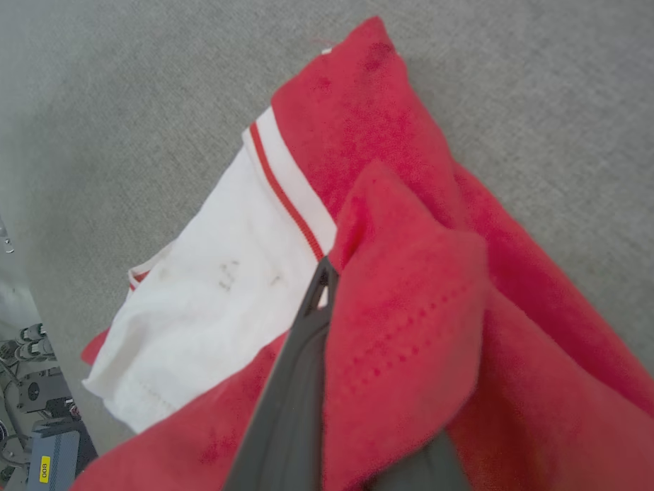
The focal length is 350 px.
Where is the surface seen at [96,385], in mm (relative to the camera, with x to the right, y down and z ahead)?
(-97, 59, 146)

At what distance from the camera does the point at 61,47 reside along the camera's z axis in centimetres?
24.7

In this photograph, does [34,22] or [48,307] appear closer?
[48,307]

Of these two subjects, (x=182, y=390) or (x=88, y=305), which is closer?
(x=182, y=390)

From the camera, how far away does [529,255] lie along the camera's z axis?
0.105 metres

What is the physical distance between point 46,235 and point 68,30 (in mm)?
151

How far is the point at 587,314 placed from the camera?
3.84 inches

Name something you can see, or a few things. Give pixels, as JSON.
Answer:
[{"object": "red cloth", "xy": [407, 305]}]

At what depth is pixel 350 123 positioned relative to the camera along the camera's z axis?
109 mm

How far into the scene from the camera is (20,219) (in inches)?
9.47

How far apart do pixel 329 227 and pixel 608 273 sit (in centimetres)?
9.0

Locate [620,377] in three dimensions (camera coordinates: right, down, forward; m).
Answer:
(0.082, 0.037, 0.090)

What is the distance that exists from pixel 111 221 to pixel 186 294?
0.091m

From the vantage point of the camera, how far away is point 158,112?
0.633 ft

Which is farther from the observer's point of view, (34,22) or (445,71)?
(34,22)

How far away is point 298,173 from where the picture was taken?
0.114 m

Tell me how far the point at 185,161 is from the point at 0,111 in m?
0.222

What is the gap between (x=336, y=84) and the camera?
11.2cm
